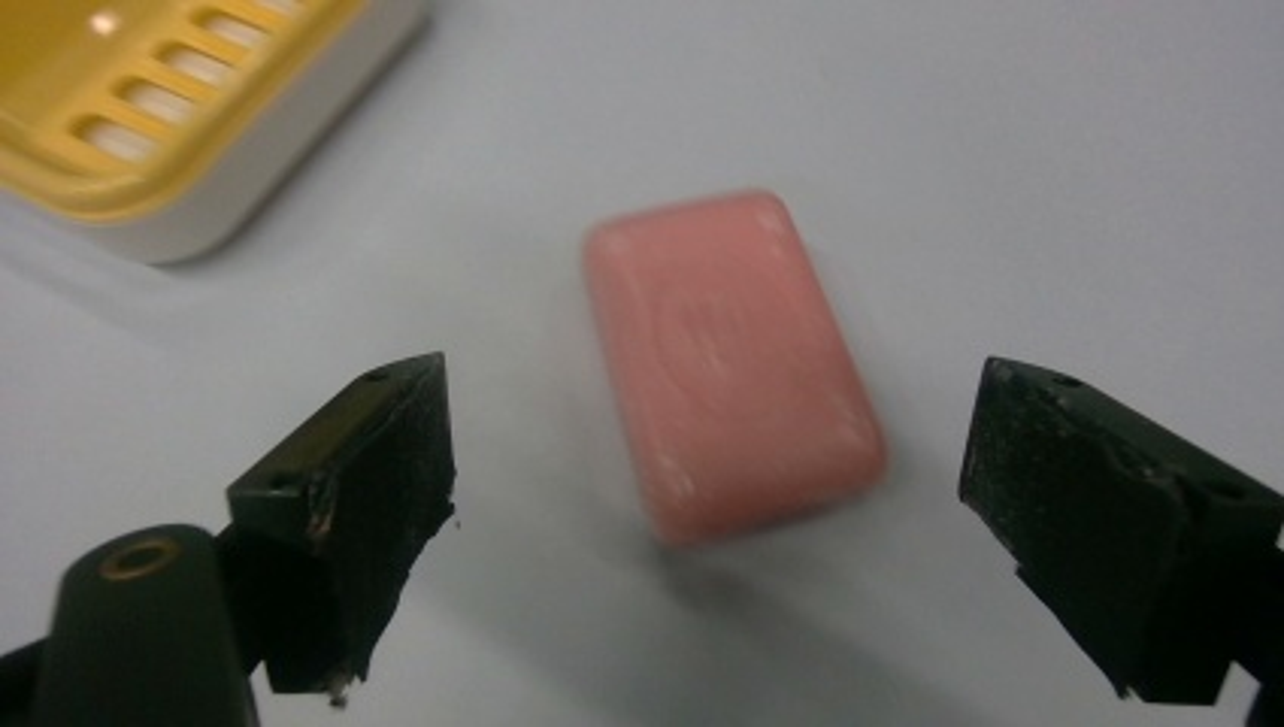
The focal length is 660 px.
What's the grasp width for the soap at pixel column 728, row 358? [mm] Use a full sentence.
The width across the soap at pixel column 728, row 358 works out to 52mm.
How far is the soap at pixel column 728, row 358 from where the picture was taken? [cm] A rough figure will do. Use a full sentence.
The distance from the camera to the soap at pixel column 728, row 358 is 14cm.
